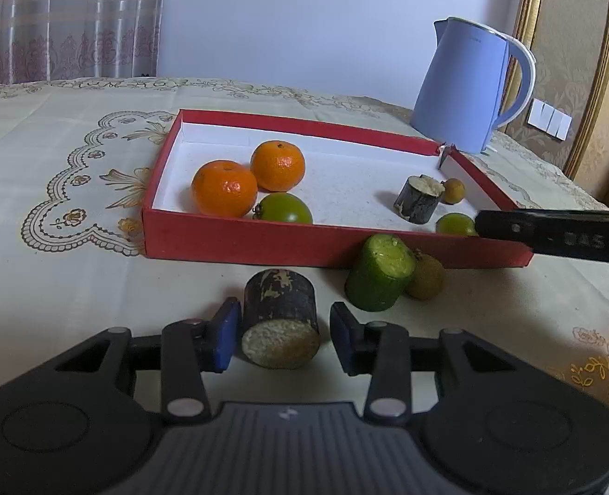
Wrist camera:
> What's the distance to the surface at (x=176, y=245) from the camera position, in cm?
18.3 cm or so.
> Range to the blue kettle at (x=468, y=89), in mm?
Roughly 490 mm.
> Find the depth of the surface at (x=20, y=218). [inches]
The camera is 7.1 in from the surface at (x=20, y=218).
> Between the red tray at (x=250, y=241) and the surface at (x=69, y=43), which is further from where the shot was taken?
I think the surface at (x=69, y=43).
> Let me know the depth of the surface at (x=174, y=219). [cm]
That's 17.2 cm.
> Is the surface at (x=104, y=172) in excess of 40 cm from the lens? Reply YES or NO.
NO
